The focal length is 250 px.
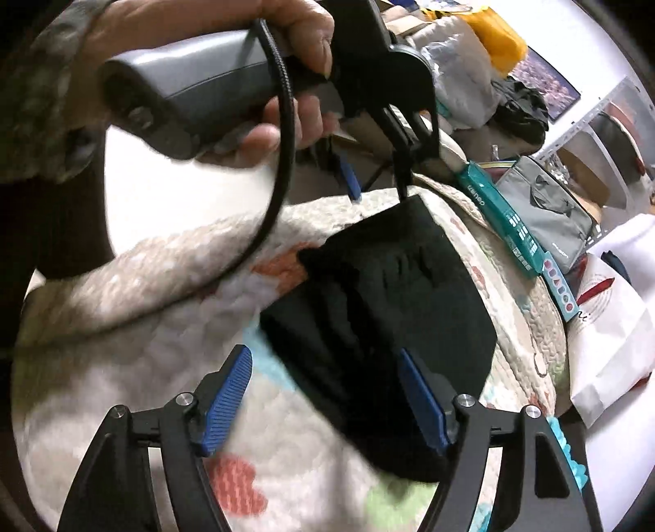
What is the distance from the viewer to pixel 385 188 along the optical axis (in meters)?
0.70

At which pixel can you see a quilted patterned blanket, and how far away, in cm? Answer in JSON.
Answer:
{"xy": [123, 327], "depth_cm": 11.8}

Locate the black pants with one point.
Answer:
[389,303]

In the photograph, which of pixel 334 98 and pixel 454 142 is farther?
pixel 454 142

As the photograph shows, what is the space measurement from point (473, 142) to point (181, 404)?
3.161 ft

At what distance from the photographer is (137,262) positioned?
15.5 cm

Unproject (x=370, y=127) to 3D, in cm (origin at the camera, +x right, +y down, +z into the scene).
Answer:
(11.1, -37.0, 51.7)

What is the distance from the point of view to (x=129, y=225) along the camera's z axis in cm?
46.9

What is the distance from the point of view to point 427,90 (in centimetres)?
10.4

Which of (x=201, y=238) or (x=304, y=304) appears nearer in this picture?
(x=304, y=304)

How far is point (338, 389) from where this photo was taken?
0.473 ft

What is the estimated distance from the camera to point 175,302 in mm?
145

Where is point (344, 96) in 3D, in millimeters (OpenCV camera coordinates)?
(10, -95, 103)

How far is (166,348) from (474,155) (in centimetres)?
93.4

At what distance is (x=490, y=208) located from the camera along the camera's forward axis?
19.01 inches

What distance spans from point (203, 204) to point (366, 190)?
477mm

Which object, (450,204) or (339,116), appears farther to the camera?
(450,204)

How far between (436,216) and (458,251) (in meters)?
0.08

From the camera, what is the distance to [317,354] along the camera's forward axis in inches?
5.71
